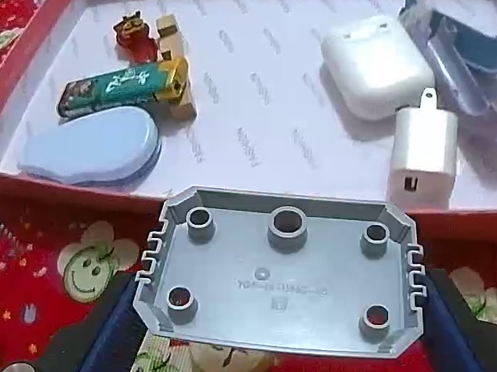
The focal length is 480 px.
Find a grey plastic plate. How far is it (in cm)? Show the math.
Location: (284, 277)
Edge pixels: (142, 262), (422, 286)
Size in pixels = √((422 - 142)² + (286 - 262)²) = 281 px
Actual size ≈ 6.8 cm
Depth = focal length · actual size / size in pixels = 480 · 6.8 / 281 = 11.6 cm
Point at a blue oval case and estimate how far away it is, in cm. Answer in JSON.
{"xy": [96, 148], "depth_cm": 22.2}
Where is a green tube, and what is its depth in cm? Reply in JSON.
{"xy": [119, 89], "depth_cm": 23.4}
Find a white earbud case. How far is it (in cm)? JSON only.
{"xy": [374, 66], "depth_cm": 21.1}
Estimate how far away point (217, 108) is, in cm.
23.9
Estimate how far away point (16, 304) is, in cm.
19.6
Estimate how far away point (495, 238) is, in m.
0.17
